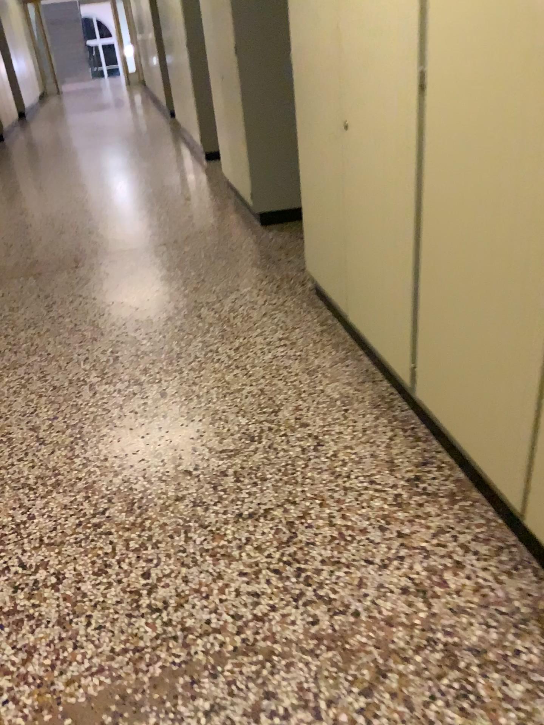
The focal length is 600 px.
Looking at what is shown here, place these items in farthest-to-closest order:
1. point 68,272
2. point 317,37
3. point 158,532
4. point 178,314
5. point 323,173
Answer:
1. point 68,272
2. point 178,314
3. point 323,173
4. point 317,37
5. point 158,532

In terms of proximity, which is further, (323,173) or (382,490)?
(323,173)

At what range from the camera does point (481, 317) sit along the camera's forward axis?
158 centimetres

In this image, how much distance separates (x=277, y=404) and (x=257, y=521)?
0.63 meters

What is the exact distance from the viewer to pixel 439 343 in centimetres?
187

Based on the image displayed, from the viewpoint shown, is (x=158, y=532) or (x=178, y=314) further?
(x=178, y=314)

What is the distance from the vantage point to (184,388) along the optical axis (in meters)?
2.59

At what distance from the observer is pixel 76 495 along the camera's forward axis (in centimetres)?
205

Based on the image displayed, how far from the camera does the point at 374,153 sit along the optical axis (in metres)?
2.04

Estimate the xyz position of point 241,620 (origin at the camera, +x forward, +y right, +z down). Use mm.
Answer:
(1562, -78, 690)

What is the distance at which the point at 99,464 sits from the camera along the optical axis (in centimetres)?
219

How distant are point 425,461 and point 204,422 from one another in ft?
2.79

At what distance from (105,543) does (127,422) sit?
0.65 m

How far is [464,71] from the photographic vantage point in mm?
1427

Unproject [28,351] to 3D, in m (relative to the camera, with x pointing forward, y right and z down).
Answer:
(3.10, -1.25, -0.02)

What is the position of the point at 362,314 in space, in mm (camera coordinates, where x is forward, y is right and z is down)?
(2488, 380, -167)

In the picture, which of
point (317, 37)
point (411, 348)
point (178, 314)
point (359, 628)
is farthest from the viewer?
point (178, 314)

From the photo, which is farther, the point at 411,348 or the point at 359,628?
the point at 411,348

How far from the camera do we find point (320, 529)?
1.80 m

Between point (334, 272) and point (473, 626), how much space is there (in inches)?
67.0

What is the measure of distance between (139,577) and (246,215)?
3378 mm

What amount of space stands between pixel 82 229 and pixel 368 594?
13.0ft

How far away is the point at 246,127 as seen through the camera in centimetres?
412
